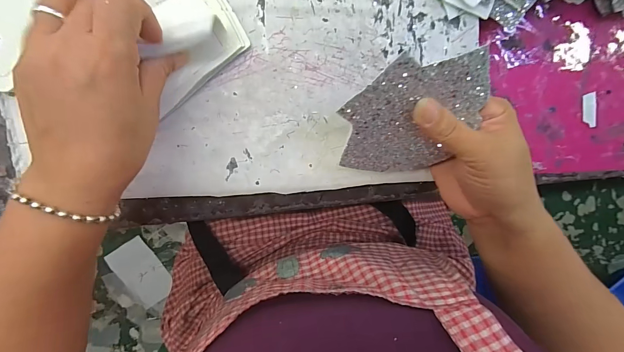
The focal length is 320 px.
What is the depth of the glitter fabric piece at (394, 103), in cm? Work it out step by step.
Endpoints: (339, 109), (481, 109)
True size ≈ 10.5 cm
Size in the image = 481 - 339 = 142 px
Distance from the camera = focal length · true size / size in the image = 320 · 10.5 / 142 = 23.7 cm
